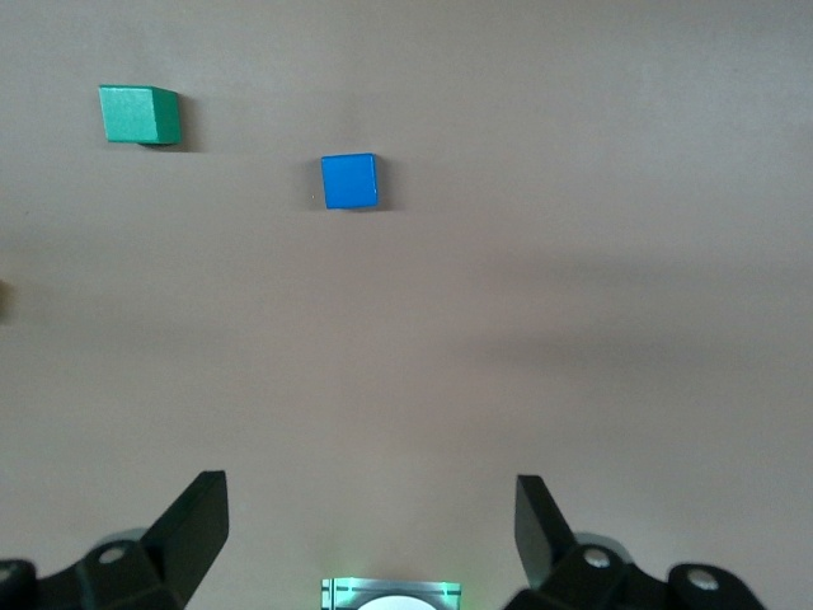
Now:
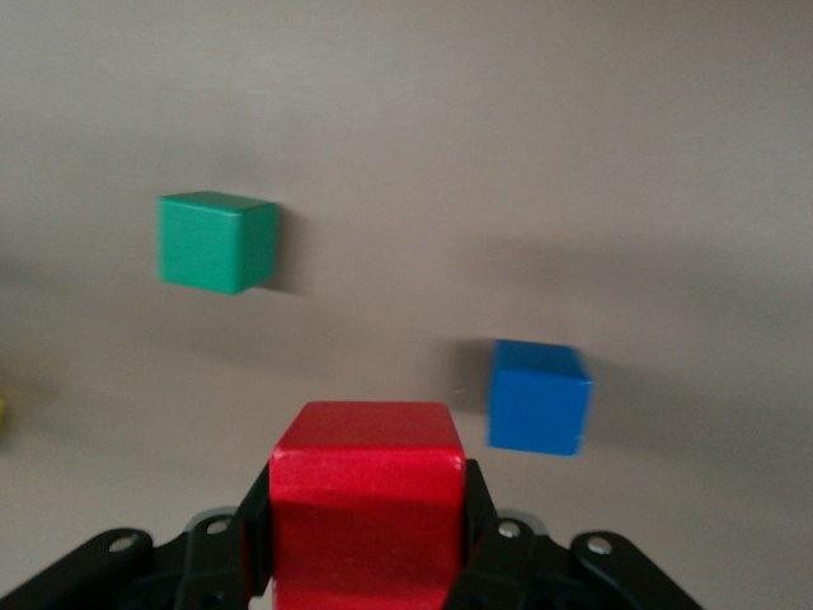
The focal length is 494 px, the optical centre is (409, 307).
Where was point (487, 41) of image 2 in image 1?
out of view
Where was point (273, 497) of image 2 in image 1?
on the gripper
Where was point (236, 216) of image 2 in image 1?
[150, 90]
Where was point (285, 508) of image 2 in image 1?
moved
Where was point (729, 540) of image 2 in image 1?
[491, 261]
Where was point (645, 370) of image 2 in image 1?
[417, 160]
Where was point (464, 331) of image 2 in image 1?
[307, 155]
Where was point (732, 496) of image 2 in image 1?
[485, 231]
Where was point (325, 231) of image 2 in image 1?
[210, 106]
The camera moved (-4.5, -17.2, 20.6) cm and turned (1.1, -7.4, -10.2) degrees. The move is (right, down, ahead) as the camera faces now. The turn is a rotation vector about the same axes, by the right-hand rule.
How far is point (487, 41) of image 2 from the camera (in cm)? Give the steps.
In image 1: out of view, so can't triangulate
Depth ≈ 26.3 cm
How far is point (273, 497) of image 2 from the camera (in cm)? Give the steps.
In image 1: it moves with the camera, so can't triangulate
Depth ≈ 12.9 cm
